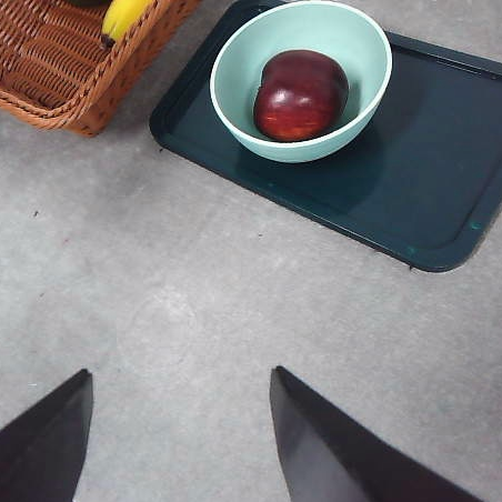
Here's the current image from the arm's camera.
If this image were displayed mirrored, would the part of the dark tray at x=438, y=167 show up on the left or right half? left
Which way should the camera pan to push the dark tray at x=438, y=167 further from the centre of the view, left or right? left
Where would you grab the teal bowl at x=347, y=43, its left or right side, to pull it in toward the middle of the image? left
With pixel x growing to the right, is the dark maroon plum's x-coordinate smaller or larger than the gripper's in the camera image? larger
